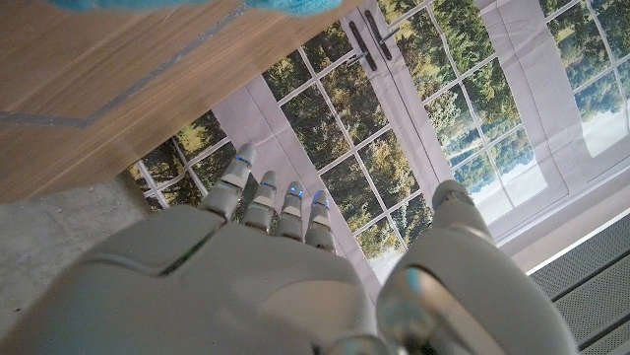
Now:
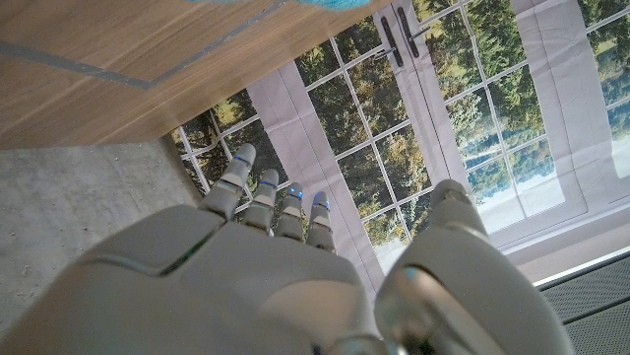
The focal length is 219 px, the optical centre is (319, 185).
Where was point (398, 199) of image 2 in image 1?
[387, 207]
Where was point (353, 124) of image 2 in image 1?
[333, 135]
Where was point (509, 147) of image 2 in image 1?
[490, 140]
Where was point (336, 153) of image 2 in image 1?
[318, 168]
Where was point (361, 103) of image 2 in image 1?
[339, 112]
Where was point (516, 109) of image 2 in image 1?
[491, 102]
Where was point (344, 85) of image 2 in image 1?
[318, 95]
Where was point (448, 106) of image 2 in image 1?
[426, 106]
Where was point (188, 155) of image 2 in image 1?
[152, 191]
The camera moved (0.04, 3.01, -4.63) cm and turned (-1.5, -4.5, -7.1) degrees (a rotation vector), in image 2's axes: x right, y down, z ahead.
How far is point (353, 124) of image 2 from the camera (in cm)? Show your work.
In image 1: (333, 135)
Lens distortion: small
With the camera's turn undone = (333, 135) rotated by (1.5, 4.5, 7.1) degrees = (357, 132)
Disparity in y = 132 - 124 = 8 px, too small to triangulate
Depth ≈ 62.9 cm
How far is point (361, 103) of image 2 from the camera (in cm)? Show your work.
In image 1: (339, 112)
Lens distortion: small
With the camera's turn undone = (339, 112) rotated by (1.5, 4.5, 7.1) degrees = (366, 109)
Disparity in y = 109 - 103 = 6 px, too small to triangulate
Depth ≈ 61.6 cm
